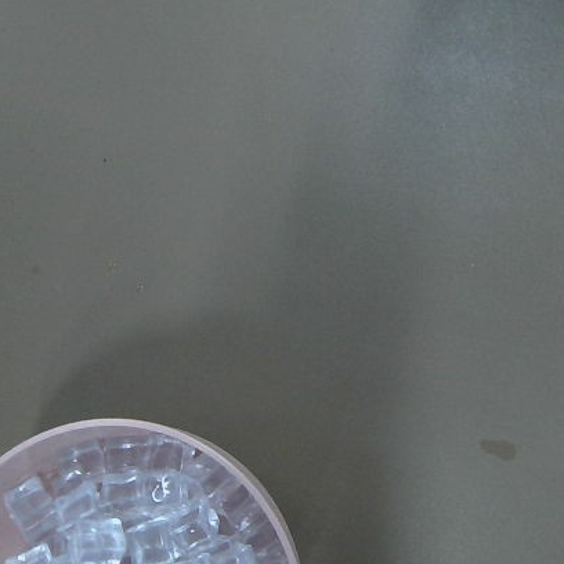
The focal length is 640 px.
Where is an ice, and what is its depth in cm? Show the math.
Position in the image: (28, 502)
Opposite edges: (17, 487), (47, 533)
Apparent span = √((47 − 17)² + (533 − 487)²) = 55 px
True span ≈ 3.1 cm
Distance = focal length × true span / apparent span = 640 × 3.1 / 55 = 36.1 cm
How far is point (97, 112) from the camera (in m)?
0.45
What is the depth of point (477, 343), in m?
0.40
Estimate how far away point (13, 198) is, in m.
0.45
